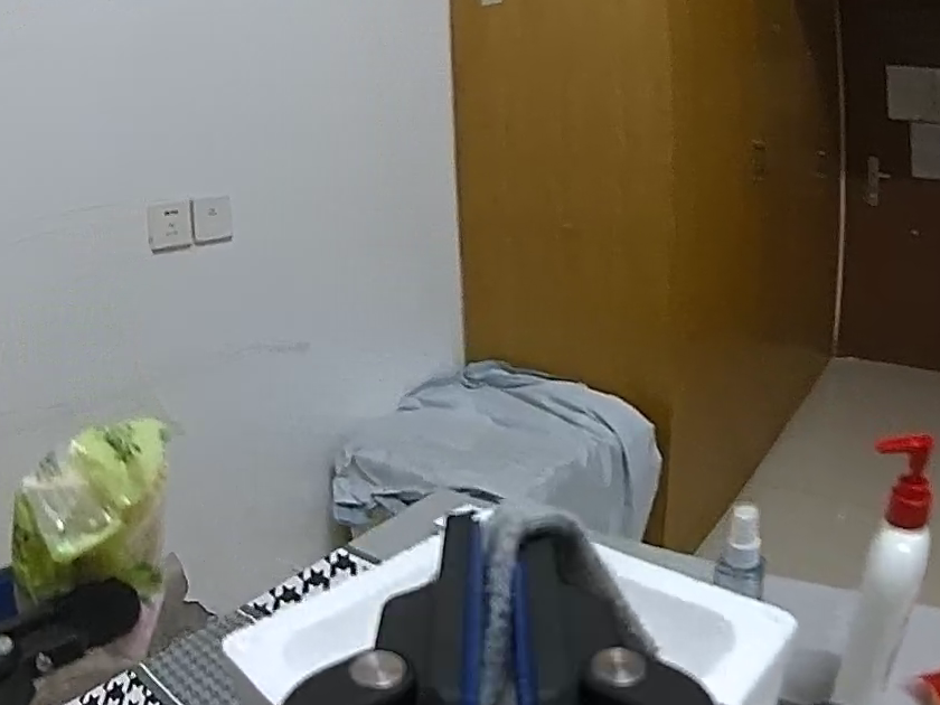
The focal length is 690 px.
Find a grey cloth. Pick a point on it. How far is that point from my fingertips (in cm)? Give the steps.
Where the fingertips would meet: at (498, 545), depth ≈ 12.9 cm
Grey cloth: at (488, 431), depth ≈ 149.3 cm
Ahead = object depth - fingertip depth = 149.3 - 12.9 = 136.4 cm
Right of the fingertips ≈ -1.0 cm
Down from the fingertips ≈ 12.7 cm
Distance = √(ahead² + right² + down²) = √(136.4² + (-1.0)² + 12.7²) = 137.0 cm
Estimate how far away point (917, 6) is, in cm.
280.1
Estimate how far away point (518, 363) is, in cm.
177.0
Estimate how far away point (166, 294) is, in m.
1.13
